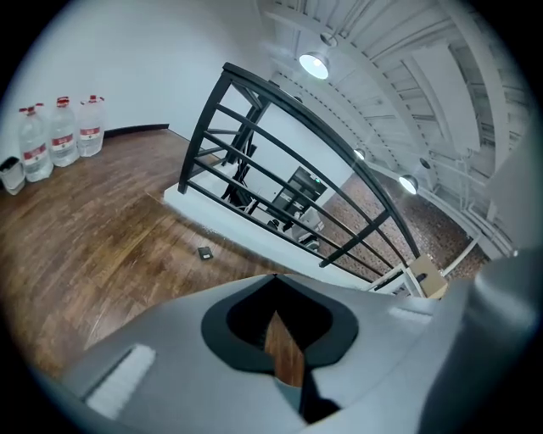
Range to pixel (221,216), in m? That's 0.941 meters.
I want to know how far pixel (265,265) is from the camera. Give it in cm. Its depth is about 97.9 centimeters.
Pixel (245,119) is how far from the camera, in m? Roughly 0.584 meters from the viewpoint.
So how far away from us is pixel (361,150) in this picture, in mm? I'd estimate 3884 millimeters.
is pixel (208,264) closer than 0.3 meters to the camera no
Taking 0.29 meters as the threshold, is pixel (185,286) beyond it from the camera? yes
